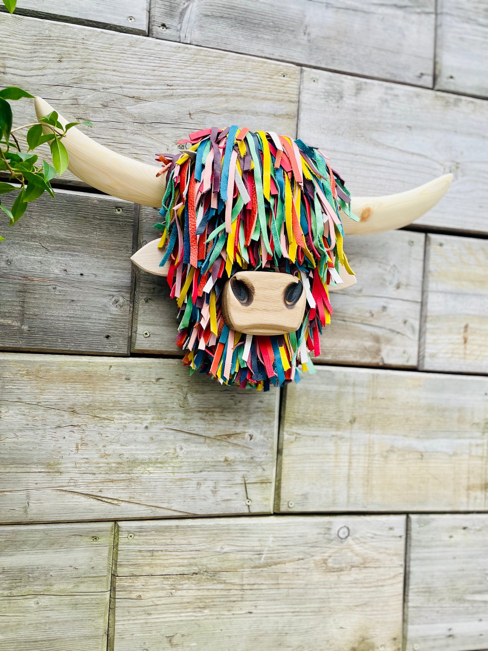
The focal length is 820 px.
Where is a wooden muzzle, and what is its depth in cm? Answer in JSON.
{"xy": [263, 303], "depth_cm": 104.1}
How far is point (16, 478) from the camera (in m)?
1.088
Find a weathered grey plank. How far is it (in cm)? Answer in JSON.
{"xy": [354, 314], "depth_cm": 123.2}
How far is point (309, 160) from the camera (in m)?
1.070
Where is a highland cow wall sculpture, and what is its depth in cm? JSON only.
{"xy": [247, 241], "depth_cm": 103.4}
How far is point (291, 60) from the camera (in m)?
1.208
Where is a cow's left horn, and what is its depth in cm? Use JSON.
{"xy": [108, 166], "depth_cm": 104.1}
